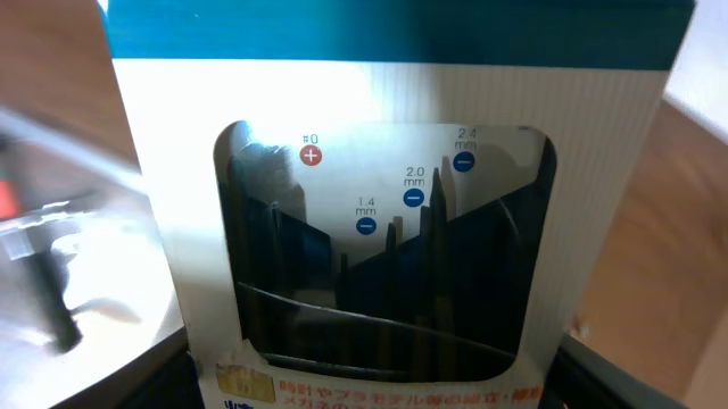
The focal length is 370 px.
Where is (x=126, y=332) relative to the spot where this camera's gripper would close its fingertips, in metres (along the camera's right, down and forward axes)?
(-0.199, 0.076, 0.217)

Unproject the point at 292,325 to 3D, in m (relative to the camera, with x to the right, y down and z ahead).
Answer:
(-0.013, 0.024, 0.071)

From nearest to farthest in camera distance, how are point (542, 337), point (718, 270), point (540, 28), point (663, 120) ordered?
point (540, 28)
point (542, 337)
point (663, 120)
point (718, 270)

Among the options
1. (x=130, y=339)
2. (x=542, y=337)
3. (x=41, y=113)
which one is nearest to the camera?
(x=542, y=337)

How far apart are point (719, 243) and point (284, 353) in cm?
56.3

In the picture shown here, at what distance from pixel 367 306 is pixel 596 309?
0.432 metres

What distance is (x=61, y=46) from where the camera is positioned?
28.4 centimetres

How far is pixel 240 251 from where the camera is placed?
2.67 inches

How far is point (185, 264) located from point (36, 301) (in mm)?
334

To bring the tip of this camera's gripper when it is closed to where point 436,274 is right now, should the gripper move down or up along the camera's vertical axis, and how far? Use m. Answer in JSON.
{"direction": "up", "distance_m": 0.021}

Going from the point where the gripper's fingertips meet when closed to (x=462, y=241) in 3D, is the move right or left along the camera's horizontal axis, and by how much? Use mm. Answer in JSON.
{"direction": "right", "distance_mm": 19}

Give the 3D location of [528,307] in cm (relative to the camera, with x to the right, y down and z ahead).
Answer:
(3.0, 1.9, 6.6)

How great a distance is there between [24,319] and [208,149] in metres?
0.360

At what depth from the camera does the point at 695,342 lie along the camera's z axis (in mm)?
435

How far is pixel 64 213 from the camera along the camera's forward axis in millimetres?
294

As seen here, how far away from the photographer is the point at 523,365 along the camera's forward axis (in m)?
0.071

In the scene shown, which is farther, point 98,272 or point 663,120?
point 663,120

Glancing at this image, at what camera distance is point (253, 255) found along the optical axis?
0.069m

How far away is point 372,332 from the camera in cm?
7.1

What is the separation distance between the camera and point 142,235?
1.008 feet

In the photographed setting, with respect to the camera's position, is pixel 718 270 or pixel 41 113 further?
pixel 718 270

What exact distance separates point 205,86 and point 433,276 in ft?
0.166

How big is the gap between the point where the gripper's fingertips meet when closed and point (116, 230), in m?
0.290

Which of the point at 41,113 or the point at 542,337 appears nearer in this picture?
the point at 542,337

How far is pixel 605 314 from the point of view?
40.7 cm

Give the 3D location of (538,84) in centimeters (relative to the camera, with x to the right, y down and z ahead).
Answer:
(2.4, -1.6, 5.0)
